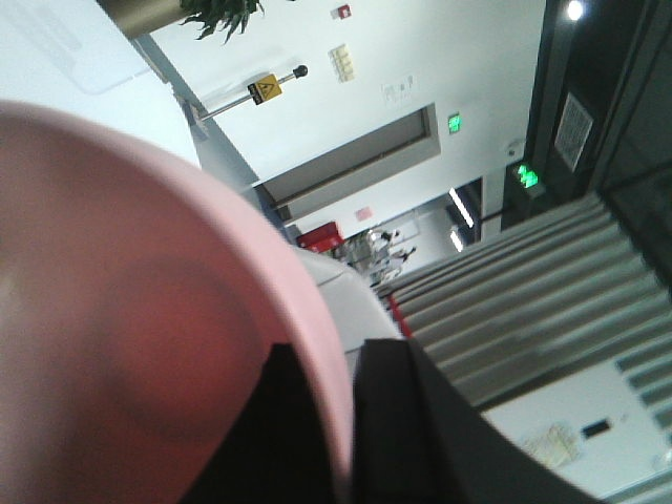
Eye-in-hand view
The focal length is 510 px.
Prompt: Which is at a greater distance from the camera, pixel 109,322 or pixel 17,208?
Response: pixel 109,322

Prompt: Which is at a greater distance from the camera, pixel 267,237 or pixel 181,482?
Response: pixel 181,482

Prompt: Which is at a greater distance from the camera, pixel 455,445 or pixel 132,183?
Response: pixel 132,183

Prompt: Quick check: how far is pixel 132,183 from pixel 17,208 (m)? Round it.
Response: around 0.03 metres

